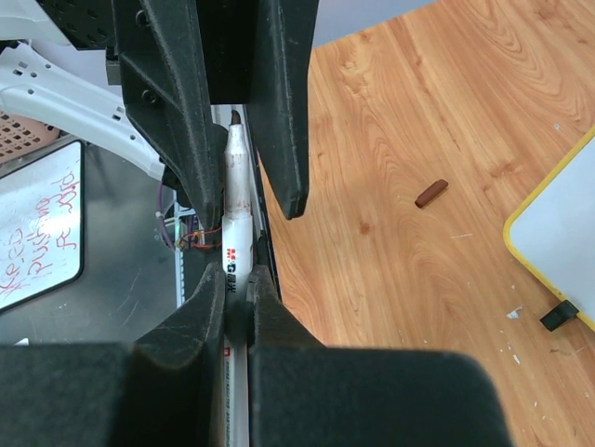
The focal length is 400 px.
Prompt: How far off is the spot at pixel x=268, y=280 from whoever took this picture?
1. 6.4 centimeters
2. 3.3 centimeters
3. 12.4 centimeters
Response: 3

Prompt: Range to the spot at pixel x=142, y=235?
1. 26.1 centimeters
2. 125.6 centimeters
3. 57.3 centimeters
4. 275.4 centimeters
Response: 3

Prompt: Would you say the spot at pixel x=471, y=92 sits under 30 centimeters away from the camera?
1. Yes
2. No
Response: 2

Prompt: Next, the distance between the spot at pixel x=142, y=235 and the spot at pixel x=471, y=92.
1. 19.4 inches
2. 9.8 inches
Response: 1

